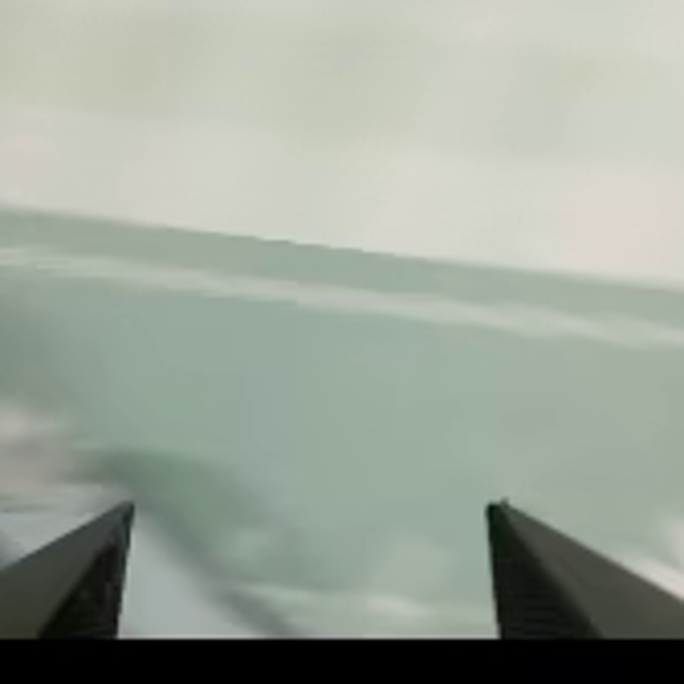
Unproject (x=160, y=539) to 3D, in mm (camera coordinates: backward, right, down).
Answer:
(-371, -73, 79)

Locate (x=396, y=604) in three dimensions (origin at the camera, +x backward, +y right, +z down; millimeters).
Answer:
(-365, 21, 103)

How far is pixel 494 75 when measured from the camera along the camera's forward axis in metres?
0.344

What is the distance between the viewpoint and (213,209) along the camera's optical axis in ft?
1.194

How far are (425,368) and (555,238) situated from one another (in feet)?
0.222

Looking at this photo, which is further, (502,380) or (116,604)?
(502,380)

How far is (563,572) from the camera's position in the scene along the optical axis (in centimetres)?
15.9

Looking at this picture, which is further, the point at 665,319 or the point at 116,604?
the point at 665,319

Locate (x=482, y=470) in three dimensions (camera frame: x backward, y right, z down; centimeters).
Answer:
(-35.6, 5.3, 4.9)

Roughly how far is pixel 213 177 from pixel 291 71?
0.050 meters

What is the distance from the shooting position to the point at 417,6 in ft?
1.137

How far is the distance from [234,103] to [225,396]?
0.375 ft

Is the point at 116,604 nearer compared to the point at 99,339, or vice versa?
the point at 116,604

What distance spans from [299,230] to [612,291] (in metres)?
0.119

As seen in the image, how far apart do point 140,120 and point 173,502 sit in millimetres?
153

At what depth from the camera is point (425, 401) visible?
35.6cm

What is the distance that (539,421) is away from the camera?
1.151ft

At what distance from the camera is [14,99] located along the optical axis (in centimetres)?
37.3

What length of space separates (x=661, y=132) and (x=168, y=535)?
240 mm

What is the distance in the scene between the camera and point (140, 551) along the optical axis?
0.370 m

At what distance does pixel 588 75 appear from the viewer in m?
0.339
